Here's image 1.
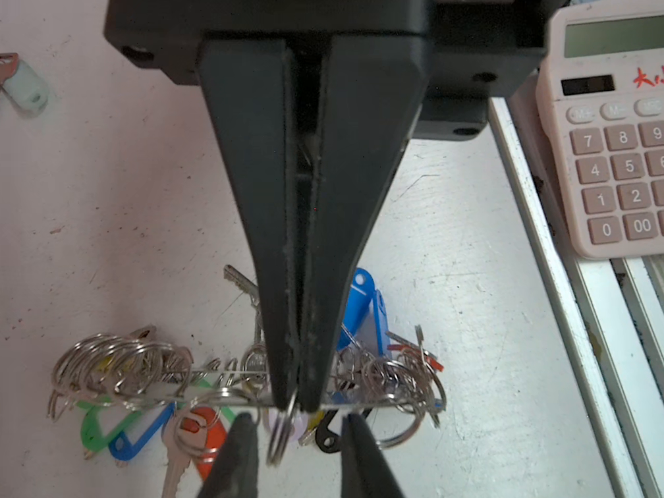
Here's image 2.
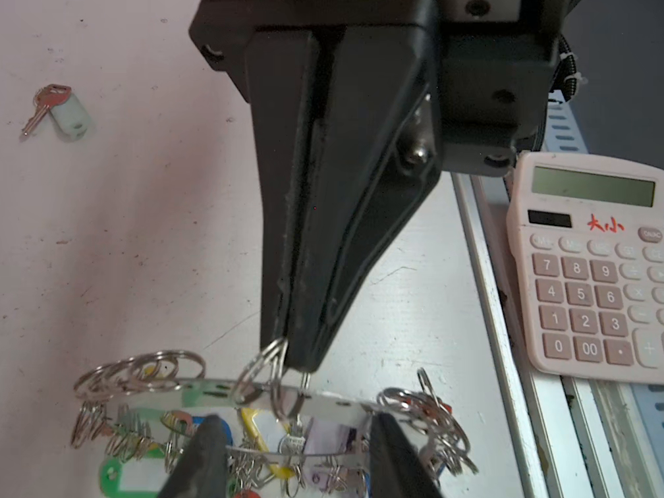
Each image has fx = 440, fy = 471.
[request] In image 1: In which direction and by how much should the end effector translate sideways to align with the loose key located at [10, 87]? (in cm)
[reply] 20.0 centimeters to the left.
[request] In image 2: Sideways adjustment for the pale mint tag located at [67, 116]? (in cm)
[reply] 18.1 centimeters to the left.
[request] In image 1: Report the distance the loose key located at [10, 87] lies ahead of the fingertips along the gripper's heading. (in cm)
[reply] 24.4 centimeters.
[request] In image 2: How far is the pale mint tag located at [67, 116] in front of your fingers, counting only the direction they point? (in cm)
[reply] 27.4 centimeters.
